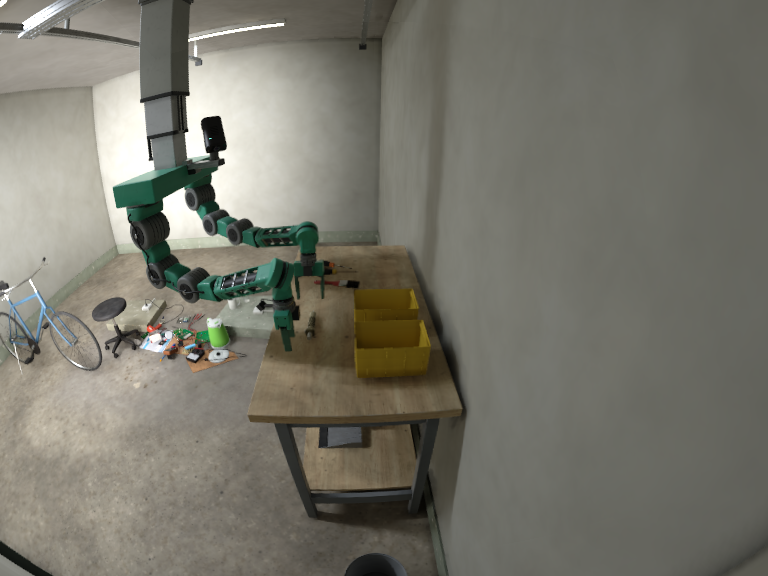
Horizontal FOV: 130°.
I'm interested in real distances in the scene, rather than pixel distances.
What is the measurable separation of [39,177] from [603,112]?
4.982 m

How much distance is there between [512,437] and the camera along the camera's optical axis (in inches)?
25.53

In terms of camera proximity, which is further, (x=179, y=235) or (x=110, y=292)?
(x=179, y=235)

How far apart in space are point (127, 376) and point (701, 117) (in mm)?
3148

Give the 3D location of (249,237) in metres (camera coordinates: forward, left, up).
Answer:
(1.322, 0.558, 0.210)

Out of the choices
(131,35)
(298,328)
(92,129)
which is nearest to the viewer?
(298,328)

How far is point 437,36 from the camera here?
1077mm

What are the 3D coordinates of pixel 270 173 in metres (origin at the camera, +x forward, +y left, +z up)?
(4.023, 1.459, 1.472)

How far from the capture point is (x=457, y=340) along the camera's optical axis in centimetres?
107.4

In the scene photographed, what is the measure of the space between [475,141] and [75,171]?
200.42 inches

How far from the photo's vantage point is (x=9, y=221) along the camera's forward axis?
1992 millimetres

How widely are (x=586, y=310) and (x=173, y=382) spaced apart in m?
2.605

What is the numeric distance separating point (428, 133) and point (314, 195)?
10.188 ft

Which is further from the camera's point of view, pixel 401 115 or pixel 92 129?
pixel 92 129

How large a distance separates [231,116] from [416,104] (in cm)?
313.6

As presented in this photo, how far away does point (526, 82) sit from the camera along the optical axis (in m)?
0.526

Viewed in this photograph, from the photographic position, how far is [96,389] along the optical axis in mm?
1914

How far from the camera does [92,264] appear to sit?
11.805 ft

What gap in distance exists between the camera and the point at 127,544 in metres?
1.021

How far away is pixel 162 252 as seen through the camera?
1023 millimetres

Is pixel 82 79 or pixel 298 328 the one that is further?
pixel 82 79

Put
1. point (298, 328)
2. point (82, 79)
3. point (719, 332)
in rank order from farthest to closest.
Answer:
point (82, 79) → point (298, 328) → point (719, 332)

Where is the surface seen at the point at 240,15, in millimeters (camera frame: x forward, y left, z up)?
(2063, 1233, 2341)
